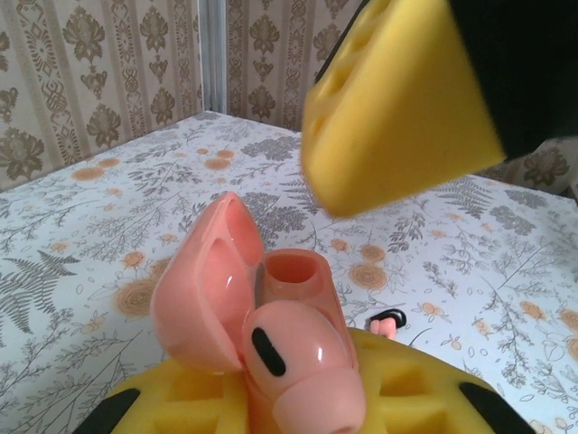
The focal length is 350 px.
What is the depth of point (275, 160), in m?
0.582
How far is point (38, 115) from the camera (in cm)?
48.7
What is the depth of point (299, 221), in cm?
43.8
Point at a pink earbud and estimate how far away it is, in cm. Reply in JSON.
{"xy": [300, 368], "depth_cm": 4.9}
